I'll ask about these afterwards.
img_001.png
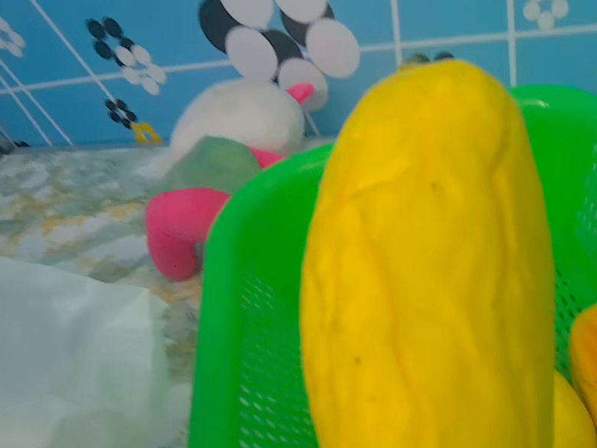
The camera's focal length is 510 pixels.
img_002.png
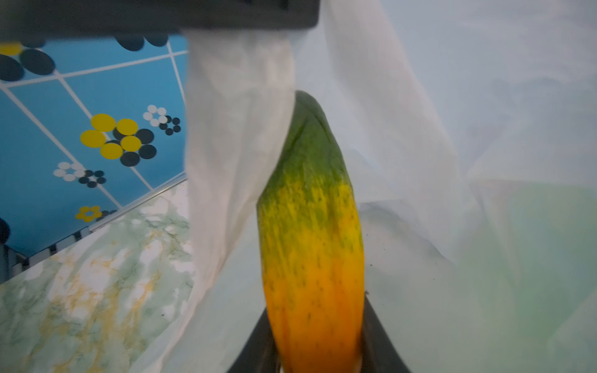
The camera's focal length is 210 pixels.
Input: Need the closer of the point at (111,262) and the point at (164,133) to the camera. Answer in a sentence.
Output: Looking at the point at (111,262) and the point at (164,133), what sits nearer the lens is the point at (111,262).
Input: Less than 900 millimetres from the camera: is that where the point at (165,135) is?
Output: Yes.
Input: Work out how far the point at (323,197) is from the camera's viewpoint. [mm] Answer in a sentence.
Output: The point at (323,197) appears at a camera distance of 68 millimetres.
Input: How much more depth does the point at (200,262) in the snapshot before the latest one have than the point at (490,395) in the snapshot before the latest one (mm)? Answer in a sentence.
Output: The point at (200,262) in the snapshot before the latest one is more remote from the camera than the point at (490,395) in the snapshot before the latest one by 420 millimetres.
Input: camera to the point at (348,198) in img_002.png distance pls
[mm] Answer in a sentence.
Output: Looking through the camera, the point at (348,198) in img_002.png is about 71 millimetres away.
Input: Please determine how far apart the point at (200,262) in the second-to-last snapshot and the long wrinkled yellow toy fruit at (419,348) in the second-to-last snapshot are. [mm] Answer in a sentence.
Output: Going straight from the point at (200,262) in the second-to-last snapshot to the long wrinkled yellow toy fruit at (419,348) in the second-to-last snapshot covers 429 millimetres.
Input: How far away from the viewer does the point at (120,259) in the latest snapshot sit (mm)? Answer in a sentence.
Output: The distance from the camera to the point at (120,259) in the latest snapshot is 289 millimetres.
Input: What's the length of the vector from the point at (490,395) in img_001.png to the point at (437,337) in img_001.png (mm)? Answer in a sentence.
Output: Measured point to point, the point at (490,395) in img_001.png and the point at (437,337) in img_001.png are 10 millimetres apart.
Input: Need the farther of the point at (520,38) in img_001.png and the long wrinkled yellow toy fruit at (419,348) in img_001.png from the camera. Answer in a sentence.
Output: Given the point at (520,38) in img_001.png and the long wrinkled yellow toy fruit at (419,348) in img_001.png, the farther one from the lens is the point at (520,38) in img_001.png.
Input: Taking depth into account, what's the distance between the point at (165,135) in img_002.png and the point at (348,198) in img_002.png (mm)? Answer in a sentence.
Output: The direct distance between the point at (165,135) in img_002.png and the point at (348,198) in img_002.png works out to 467 millimetres.
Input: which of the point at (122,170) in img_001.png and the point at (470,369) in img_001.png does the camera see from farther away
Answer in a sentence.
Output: Checking the point at (122,170) in img_001.png against the point at (470,369) in img_001.png, the farther from the camera turns out to be the point at (122,170) in img_001.png.
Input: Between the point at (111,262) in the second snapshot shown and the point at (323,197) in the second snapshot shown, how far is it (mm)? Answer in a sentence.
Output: The segment joining the point at (323,197) in the second snapshot shown and the point at (111,262) in the second snapshot shown has a length of 370 millimetres.
